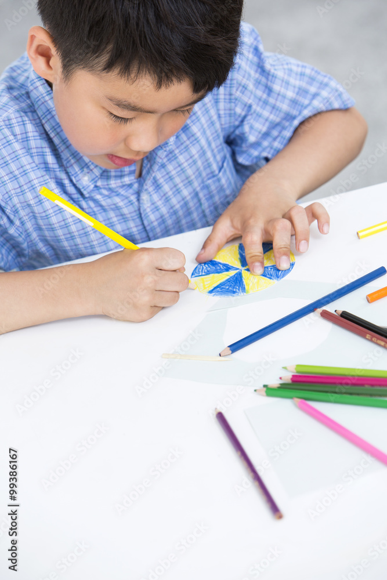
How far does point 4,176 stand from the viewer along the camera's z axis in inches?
25.0

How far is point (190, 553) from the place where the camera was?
0.31 metres

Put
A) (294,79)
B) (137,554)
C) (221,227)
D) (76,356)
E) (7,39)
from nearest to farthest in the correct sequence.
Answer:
1. (137,554)
2. (76,356)
3. (221,227)
4. (294,79)
5. (7,39)

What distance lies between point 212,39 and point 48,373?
38cm

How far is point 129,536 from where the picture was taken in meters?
0.33

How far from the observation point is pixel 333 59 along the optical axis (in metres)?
1.87

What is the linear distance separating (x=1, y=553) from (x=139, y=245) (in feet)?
1.33

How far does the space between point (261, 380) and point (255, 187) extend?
348 millimetres

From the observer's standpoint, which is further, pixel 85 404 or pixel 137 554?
pixel 85 404

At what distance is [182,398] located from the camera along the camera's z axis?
1.37 ft

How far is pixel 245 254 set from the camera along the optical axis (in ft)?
1.93

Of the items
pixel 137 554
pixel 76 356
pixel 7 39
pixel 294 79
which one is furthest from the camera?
pixel 7 39

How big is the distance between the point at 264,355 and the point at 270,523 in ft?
0.53

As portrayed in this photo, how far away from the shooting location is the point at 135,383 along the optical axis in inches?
17.4

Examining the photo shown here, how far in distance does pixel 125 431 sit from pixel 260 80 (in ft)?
2.05

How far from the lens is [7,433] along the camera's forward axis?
0.42m

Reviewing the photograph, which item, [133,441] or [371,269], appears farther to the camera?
[371,269]

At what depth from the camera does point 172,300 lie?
1.71ft

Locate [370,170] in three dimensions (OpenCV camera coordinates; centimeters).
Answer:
(60, -40, 153)

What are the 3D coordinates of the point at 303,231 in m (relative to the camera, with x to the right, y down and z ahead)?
(0.14, -0.07, 0.58)

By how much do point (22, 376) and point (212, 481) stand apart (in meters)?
0.23

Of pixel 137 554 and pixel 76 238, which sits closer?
pixel 137 554

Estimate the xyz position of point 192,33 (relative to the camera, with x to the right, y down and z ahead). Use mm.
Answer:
(-1, -248, 437)
